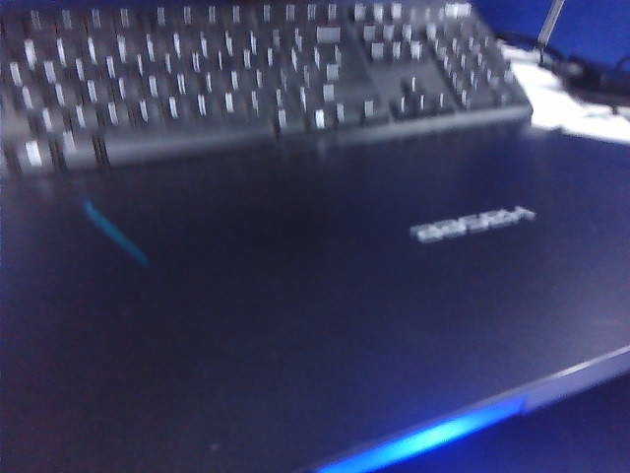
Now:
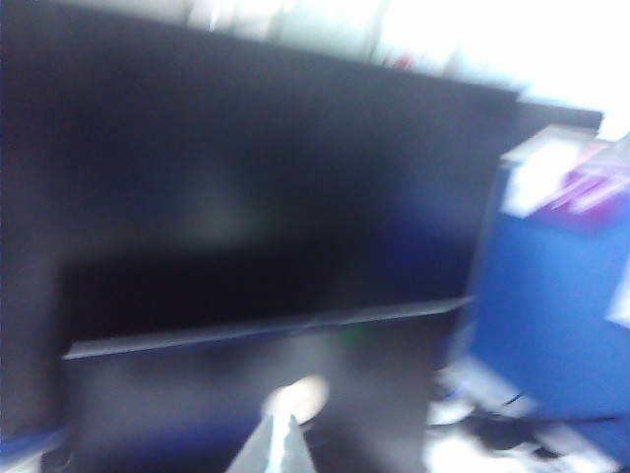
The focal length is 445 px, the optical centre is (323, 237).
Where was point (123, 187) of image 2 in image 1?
out of view
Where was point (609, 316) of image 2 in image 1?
out of view
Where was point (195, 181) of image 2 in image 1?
out of view
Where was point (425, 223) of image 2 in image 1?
out of view
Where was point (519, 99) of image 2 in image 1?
out of view
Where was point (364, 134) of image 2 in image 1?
out of view
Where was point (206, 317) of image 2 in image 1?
out of view
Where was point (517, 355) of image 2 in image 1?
out of view
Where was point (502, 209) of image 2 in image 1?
out of view
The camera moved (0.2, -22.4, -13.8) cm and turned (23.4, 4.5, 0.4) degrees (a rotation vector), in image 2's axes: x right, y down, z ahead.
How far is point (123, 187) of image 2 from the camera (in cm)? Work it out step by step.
Same point in image 1: out of view, so can't triangulate
Depth ≈ 36.4 cm
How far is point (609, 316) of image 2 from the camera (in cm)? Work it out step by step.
Same point in image 1: out of view, so can't triangulate
Depth ≈ 66.0 cm
